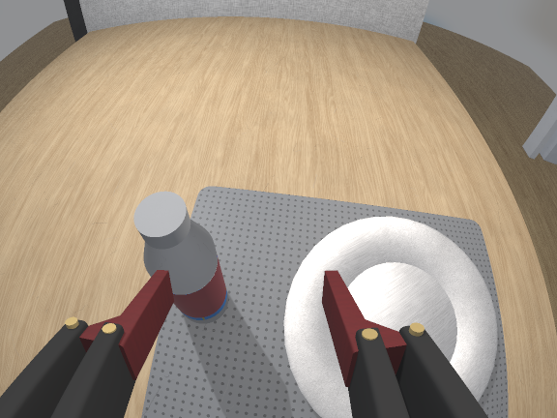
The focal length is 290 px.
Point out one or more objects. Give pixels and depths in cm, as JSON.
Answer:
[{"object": "bottle", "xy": [182, 256], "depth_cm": 15.6}, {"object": "plate", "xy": [393, 295], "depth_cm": 27.6}]

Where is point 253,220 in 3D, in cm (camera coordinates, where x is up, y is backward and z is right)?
(-1.3, -32.4, -2.8)

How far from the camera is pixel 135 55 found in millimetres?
584

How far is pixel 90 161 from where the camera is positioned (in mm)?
366

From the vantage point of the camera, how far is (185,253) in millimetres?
157

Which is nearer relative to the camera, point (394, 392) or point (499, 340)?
point (394, 392)

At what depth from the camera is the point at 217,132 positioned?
1.349ft

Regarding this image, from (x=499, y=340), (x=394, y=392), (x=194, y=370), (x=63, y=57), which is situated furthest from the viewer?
(x=63, y=57)

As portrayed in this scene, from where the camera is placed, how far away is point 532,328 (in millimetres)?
253

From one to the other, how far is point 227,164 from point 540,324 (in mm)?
498

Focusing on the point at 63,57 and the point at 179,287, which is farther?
the point at 63,57

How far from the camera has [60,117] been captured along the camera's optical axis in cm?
43.3

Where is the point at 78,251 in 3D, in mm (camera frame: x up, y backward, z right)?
(-49, -281, -238)

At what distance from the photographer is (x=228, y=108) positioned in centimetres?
44.8

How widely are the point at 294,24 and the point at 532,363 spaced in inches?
37.30

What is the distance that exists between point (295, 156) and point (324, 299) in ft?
0.982

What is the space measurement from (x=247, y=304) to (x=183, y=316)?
6.4 centimetres

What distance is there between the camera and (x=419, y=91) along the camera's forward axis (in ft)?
1.807
